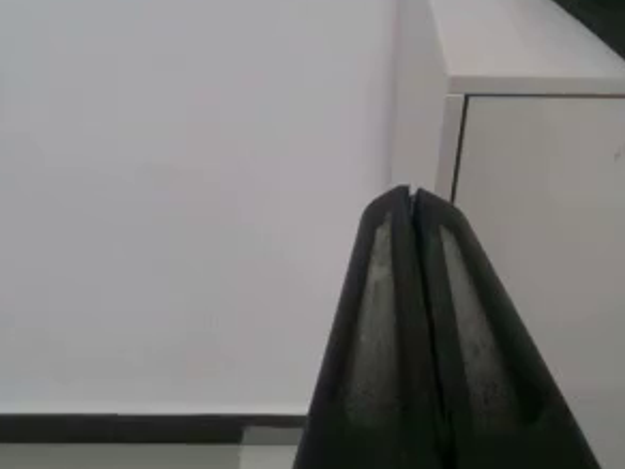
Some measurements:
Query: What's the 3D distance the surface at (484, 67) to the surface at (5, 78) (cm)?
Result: 43.0cm
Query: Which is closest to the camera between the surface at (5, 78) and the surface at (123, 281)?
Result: the surface at (5, 78)
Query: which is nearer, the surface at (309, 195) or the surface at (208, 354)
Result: the surface at (309, 195)
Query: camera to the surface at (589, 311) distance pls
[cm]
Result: 37.3cm
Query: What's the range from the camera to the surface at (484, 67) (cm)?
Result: 28.2cm
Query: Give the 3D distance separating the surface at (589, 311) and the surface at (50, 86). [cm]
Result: 44.3cm
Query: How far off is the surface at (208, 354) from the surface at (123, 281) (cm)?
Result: 13.6cm
